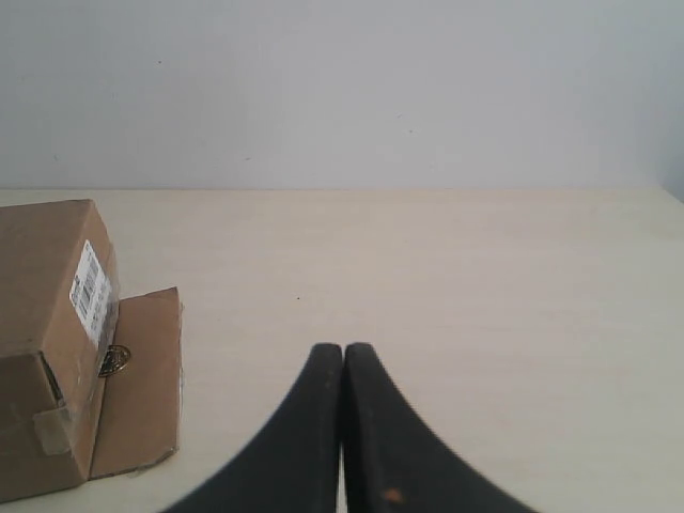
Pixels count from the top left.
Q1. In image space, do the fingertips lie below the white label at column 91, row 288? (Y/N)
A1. Y.

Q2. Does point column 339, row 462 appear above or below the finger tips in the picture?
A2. Below.

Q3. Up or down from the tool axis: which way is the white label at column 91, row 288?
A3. Down.

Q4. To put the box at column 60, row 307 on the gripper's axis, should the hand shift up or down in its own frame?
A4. Down.

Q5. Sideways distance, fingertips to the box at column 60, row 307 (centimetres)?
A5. Left 15.6 cm.

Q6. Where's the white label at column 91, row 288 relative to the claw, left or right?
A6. Left.

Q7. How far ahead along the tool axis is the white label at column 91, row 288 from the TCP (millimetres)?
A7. 225 mm.

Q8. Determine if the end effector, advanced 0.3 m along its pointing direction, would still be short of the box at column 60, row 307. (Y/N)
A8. N.

